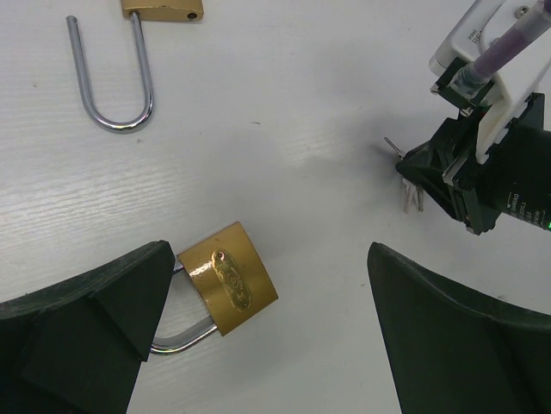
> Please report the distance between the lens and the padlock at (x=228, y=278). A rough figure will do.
About 238 millimeters.
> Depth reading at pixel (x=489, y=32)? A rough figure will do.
About 151 millimeters.
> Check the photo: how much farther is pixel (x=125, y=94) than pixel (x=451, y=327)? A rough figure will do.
About 158 millimeters.
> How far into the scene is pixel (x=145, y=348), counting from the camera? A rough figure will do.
About 124 millimeters.
